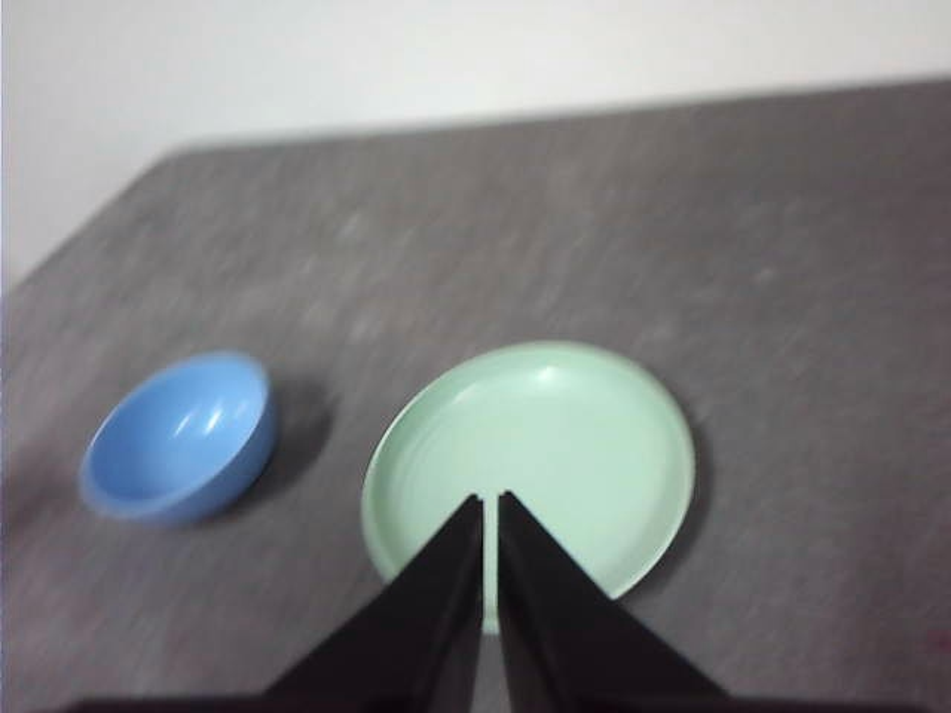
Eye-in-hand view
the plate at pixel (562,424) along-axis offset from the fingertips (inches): 11.4
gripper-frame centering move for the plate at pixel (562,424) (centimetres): right 4.9, then down 13.0
